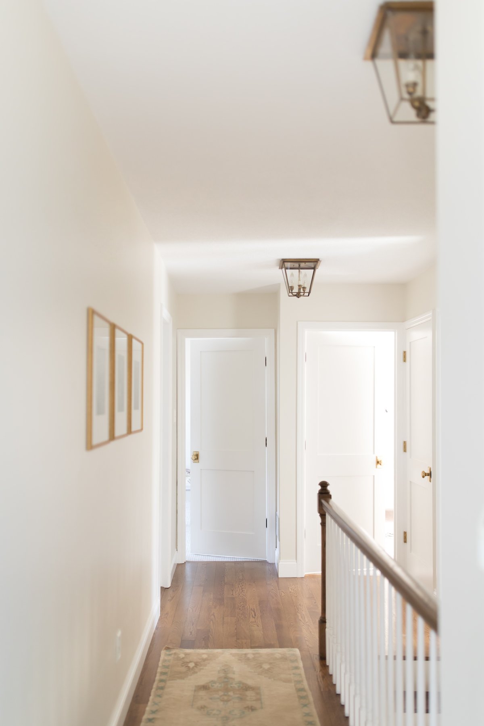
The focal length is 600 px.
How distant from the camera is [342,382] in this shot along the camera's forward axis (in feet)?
17.6

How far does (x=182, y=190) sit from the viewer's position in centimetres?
287

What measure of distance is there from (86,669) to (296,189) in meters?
2.21

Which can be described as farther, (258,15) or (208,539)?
(208,539)

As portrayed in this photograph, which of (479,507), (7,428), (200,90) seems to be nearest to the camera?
(479,507)

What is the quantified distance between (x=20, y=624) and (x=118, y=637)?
1.43 m

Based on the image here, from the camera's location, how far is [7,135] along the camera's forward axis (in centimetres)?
128

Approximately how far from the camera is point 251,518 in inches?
222

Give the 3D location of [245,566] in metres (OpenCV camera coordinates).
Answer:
(0.03, 1.83, 5.38)

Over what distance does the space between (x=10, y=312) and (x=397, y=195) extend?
218 cm

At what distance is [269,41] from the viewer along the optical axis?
1.68 metres

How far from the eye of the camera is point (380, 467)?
5.38 metres

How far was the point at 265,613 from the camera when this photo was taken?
418 centimetres

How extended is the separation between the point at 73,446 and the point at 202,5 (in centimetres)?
129

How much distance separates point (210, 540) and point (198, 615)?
5.27 ft

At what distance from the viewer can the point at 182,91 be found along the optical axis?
1952mm

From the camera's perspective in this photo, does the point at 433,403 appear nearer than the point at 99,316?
No

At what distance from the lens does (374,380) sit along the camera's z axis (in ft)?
17.7

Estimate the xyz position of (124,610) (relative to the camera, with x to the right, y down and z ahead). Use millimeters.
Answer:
(-559, 1178, 2840)

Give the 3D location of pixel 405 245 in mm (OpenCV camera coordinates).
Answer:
(1053, -755, 3848)

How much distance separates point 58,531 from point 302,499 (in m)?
3.58

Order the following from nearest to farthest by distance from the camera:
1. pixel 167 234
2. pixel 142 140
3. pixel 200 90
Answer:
pixel 200 90
pixel 142 140
pixel 167 234

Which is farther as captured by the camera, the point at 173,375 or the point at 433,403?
the point at 173,375
